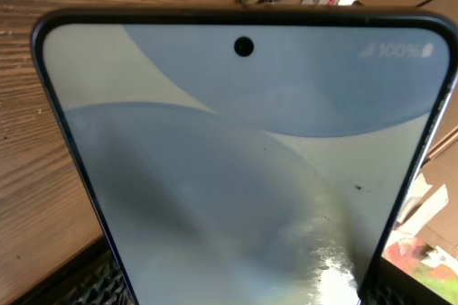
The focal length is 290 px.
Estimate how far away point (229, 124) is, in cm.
6.1
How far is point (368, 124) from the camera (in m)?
0.06
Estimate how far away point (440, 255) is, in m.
0.97
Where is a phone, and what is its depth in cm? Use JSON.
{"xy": [247, 116], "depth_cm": 6.0}
